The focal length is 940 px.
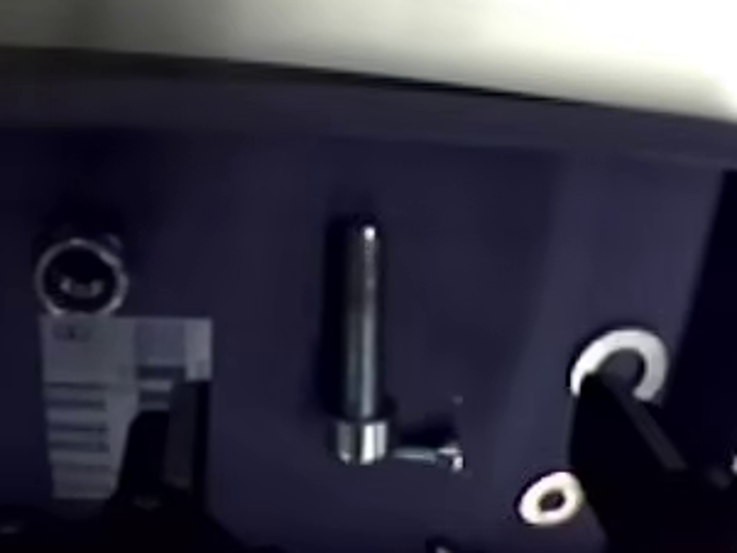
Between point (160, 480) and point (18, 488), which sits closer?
point (160, 480)

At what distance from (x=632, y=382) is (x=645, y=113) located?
0.206ft

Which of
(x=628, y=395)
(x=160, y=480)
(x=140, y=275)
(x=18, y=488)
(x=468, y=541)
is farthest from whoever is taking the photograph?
(x=468, y=541)

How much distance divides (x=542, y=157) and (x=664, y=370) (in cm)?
6.2

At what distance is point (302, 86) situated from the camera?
17.1cm

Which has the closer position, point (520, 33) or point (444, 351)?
point (520, 33)

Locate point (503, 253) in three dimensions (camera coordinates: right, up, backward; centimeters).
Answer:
(2.8, 0.5, -19.4)

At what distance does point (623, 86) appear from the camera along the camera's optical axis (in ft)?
0.611

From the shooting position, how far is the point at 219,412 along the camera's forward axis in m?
0.202

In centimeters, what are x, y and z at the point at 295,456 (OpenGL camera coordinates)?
(-1.6, -4.1, -21.0)

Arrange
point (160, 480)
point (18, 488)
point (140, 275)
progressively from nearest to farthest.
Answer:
1. point (160, 480)
2. point (140, 275)
3. point (18, 488)

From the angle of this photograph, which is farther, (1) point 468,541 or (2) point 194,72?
(1) point 468,541

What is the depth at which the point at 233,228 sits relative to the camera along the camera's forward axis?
0.602ft

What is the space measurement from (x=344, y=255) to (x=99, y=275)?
0.048m

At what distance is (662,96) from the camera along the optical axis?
0.618 feet

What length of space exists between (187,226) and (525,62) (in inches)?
2.92

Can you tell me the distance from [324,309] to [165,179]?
0.043 meters

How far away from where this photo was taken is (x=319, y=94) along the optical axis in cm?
16.7

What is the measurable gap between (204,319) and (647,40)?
0.354 ft

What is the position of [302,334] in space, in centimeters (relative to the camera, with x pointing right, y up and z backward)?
(-1.4, -1.2, -19.6)

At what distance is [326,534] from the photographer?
0.222m

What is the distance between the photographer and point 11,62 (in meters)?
0.168

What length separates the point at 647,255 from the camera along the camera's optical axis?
0.199 metres
